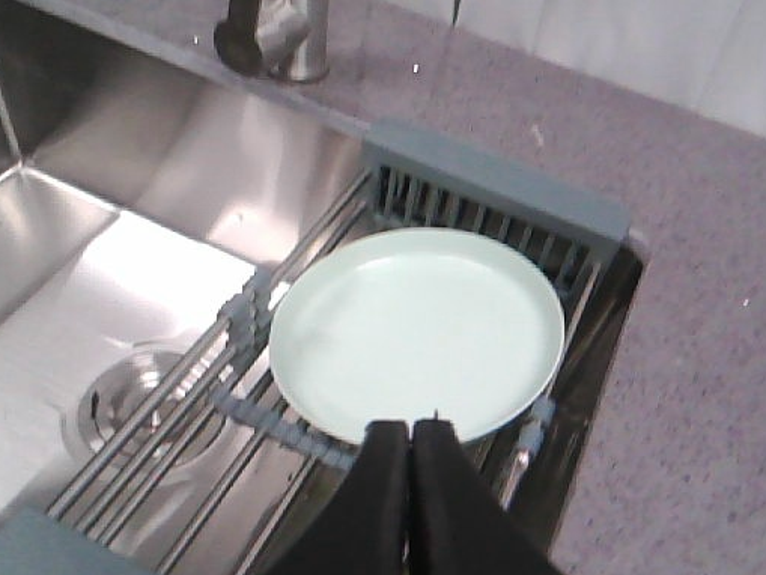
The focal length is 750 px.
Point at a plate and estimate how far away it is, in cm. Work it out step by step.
Pixel: (411, 325)
Edges: (269, 339), (563, 331)
Apparent size = √((563 − 269)² + (339 − 331)²) = 294 px
Actual size ≈ 17.4 cm
Depth = focal length × actual size / apparent size = 750 × 17.4 / 294 = 44.4 cm
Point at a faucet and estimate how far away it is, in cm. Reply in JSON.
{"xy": [271, 33], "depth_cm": 50.4}
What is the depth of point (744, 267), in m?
0.481
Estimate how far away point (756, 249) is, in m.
0.496
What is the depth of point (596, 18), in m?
0.598
